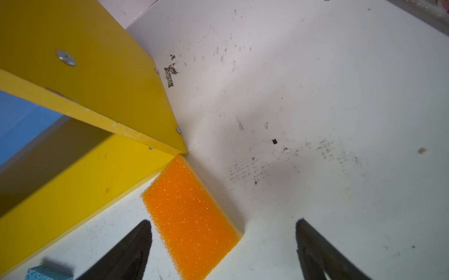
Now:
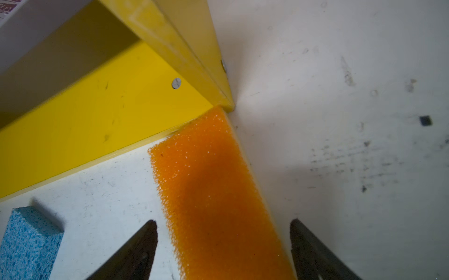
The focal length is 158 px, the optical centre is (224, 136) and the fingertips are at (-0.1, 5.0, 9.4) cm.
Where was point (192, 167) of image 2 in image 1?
[169, 195]
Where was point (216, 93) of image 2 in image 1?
[171, 149]
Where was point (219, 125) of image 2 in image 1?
[180, 165]
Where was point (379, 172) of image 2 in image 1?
[260, 172]
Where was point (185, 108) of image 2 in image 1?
[158, 160]
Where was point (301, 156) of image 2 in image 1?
[225, 172]
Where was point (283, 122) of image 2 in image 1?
[214, 155]
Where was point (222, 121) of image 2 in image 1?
[181, 162]
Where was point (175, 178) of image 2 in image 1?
[161, 205]
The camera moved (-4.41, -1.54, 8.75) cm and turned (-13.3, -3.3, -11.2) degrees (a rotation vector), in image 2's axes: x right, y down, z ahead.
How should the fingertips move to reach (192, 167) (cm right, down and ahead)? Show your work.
Match in image 1: (169, 195)
Lens distortion: small, but non-square pixels can throw off triangulation
Depth by eye ≈ 10.9 cm
Right of the camera = (x - centre x) × depth / focal length = (192 - 224) × 10.9 / 158 = -2.2 cm
Down from the camera = (y - centre y) × depth / focal length = (167 - 136) × 10.9 / 158 = 2.1 cm
Offset = (right, down, depth) - fingertips = (-2.2, 2.1, 10.9) - (-0.1, 5.0, 9.4) = (-2.1, -2.9, 1.5) cm
Is that point where the fingertips would close? no
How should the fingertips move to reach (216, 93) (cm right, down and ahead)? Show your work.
Match in image 1: (171, 149)
Lens distortion: small
With the camera's turn undone = (171, 149) rotated by (13.3, 3.3, 11.2) degrees = (182, 103)
Parallax in x = 182 - 216 = -34 px
Pixels from centre = 182 - 224 = -42 px
Depth = (focal length × move right - pixels from centre × move ahead) / parallax = (158 × (-4.41) - (-42) × 8.75) / (-34) = (-696.78 - (-367.5)) / (-34) = -329.28 / (-34) = 9.7 cm
Right of the camera = (x - centre x) × depth / focal length = (216 - 224) × 9.7 / 158 = -0.5 cm
Down from the camera = (y - centre y) × depth / focal length = (93 - 136) × 9.7 / 158 = -2.6 cm
Offset = (right, down, depth) - fingertips = (-0.5, -2.6, 9.7) - (-0.1, 5.0, 9.4) = (-0.4, -7.6, 0.3) cm
Is that point where the fingertips would close? no
